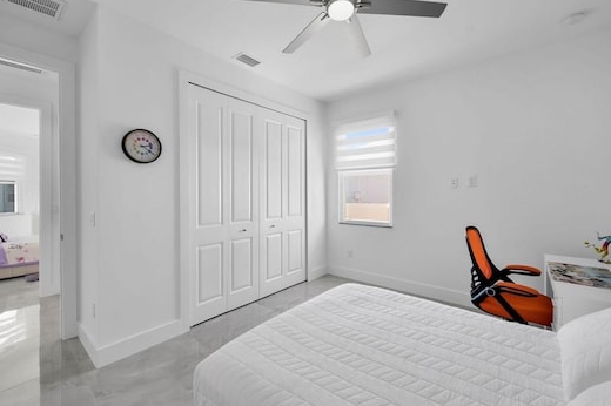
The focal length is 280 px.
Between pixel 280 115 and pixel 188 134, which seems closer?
pixel 188 134

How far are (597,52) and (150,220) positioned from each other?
426cm

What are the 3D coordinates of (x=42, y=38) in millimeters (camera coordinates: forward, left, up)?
(2375, 2223, 1408)

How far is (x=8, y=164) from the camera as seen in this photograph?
5787 mm

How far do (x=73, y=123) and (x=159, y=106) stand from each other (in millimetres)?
809

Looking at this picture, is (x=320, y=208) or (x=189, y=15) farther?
(x=320, y=208)

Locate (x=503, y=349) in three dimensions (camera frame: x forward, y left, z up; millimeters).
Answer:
(1317, -910, -665)

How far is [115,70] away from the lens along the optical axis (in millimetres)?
2247

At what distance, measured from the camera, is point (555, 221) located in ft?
8.93

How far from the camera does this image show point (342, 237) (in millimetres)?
4378

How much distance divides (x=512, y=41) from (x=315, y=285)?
359cm

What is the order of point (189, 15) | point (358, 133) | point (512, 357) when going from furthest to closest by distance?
point (358, 133), point (189, 15), point (512, 357)

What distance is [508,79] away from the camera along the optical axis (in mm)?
2876

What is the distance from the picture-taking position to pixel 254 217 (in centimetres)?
344

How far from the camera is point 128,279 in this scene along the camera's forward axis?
239 centimetres

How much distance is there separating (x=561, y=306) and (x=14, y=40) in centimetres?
441

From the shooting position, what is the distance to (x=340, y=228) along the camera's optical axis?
440cm

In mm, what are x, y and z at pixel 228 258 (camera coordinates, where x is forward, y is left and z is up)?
(3179, 846, -601)

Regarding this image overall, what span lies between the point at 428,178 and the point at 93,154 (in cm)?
343

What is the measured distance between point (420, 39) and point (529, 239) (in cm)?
228

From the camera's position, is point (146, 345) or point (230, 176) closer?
point (146, 345)

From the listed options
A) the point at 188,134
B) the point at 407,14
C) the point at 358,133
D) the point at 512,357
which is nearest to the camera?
the point at 512,357

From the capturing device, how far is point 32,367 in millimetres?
2231
